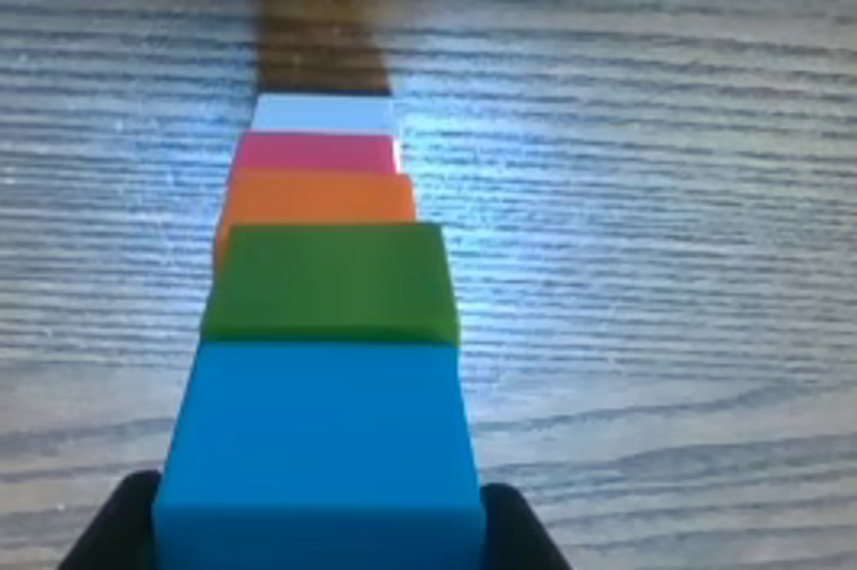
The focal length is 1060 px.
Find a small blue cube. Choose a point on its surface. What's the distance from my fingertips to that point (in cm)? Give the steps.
Where the fingertips would meet: pixel (323, 541), depth ≈ 9.9 cm
Small blue cube: pixel (314, 507), depth ≈ 8.1 cm
Forward = object depth - fingertip depth = 8.1 - 9.9 = -1.8 cm
Right of the fingertips ≈ -0.1 cm
Down from the fingertips ≈ -0.8 cm
Distance = √(forward² + right² + down²) = √((-1.8)² + (-0.1)² + (-0.8)²) = 2.0 cm
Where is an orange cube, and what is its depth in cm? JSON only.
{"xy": [272, 194], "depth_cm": 13.9}
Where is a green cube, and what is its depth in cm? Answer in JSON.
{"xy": [343, 285], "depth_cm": 11.3}
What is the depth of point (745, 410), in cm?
22.6
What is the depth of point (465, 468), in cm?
8.6
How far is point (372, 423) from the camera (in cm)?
9.1
